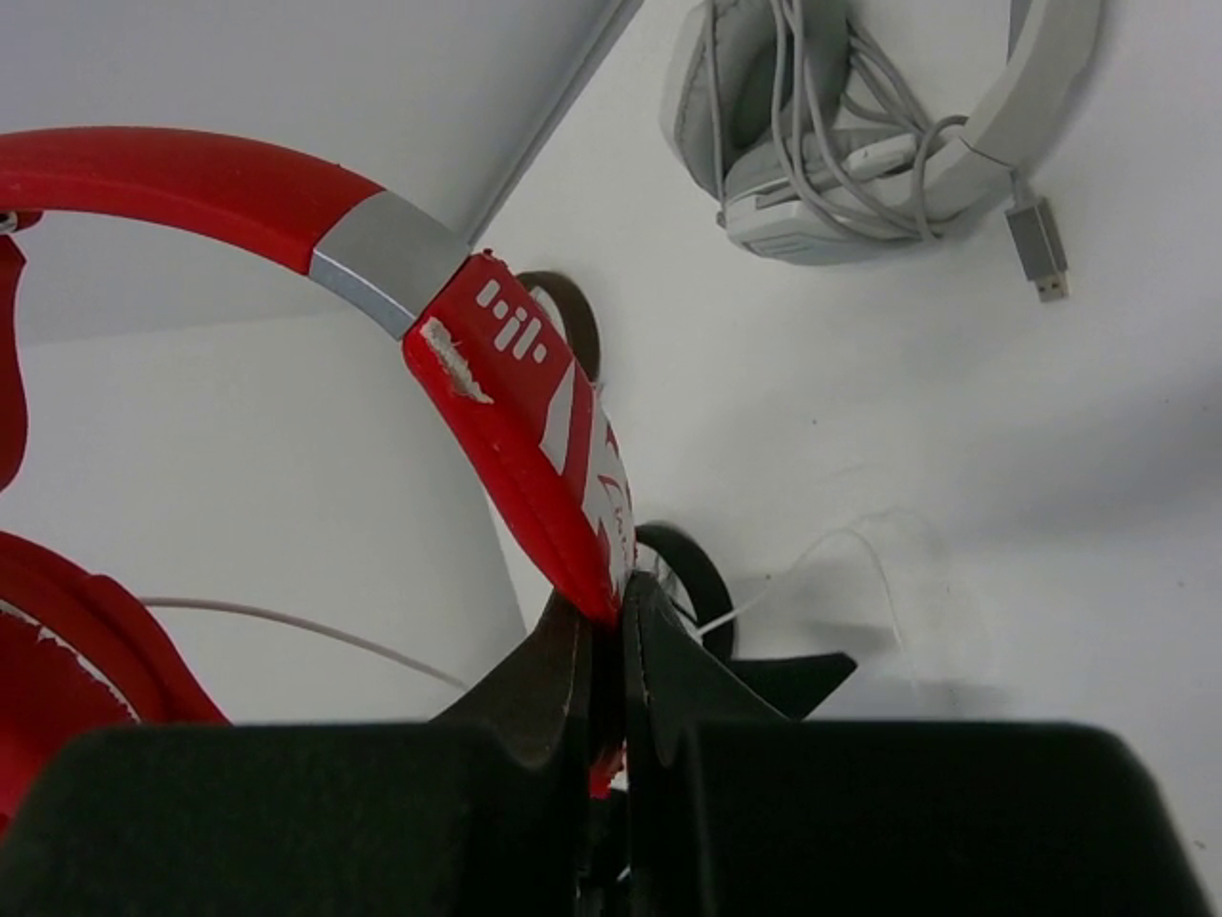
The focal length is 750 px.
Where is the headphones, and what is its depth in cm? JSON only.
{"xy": [825, 176], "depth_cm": 33.8}
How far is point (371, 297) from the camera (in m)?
0.090
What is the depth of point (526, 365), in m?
0.102
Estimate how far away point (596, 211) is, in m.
0.651
